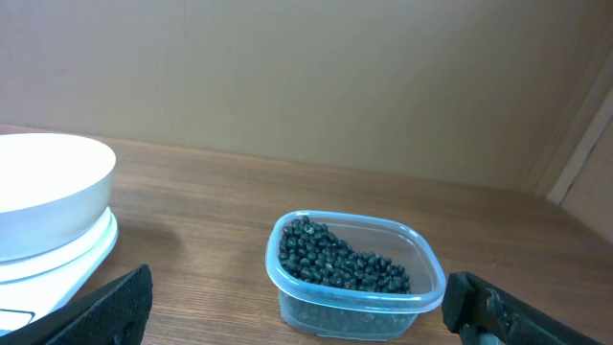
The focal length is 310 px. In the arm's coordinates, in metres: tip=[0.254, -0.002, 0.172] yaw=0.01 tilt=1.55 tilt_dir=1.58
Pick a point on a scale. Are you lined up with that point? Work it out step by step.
Scale: at (43, 278)
Going straight down, the gripper lands: below the picture
Offset right in the picture ≈ -0.211 m
Offset up in the picture ≈ 0.134 m
Picture right, in the arm's axes = (cos(yaw), sin(yaw)) = (cos(0.01), sin(0.01)) = (1.000, 0.010)
Picture up, in the arm's axes = (-sin(yaw), cos(yaw)) = (-0.010, 1.000)
Move = offset right × picture right + offset up × picture up = -0.211 × (1.000, 0.010) + 0.134 × (-0.010, 1.000) = (-0.212, 0.132) m
New position = tip + move = (0.254, -0.002) + (-0.212, 0.132) = (0.042, 0.130) m
Distance to move = √((-0.212)² + 0.132²) = 0.250 m
Lined up (within 0.02 m)? 0.250 ≥ 0.02, so no
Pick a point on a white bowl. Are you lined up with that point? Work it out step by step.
White bowl: at (56, 166)
Going straight down, the gripper lands: below the picture
Offset right in the picture ≈ -0.274 m
Offset up in the picture ≈ 0.253 m
Picture right, in the arm's axes = (cos(yaw), sin(yaw)) = (cos(0.01), sin(0.01)) = (1.000, 0.010)
Picture up, in the arm's axes = (-sin(yaw), cos(yaw)) = (-0.010, 1.000)
Move = offset right × picture right + offset up × picture up = -0.274 × (1.000, 0.010) + 0.253 × (-0.010, 1.000) = (-0.277, 0.250) m
New position = tip + move = (0.254, -0.002) + (-0.277, 0.250) = (-0.023, 0.248) m
Distance to move = √((-0.277)² + 0.250²) = 0.373 m
Lined up (within 0.02 m)? 0.373 ≥ 0.02, so no
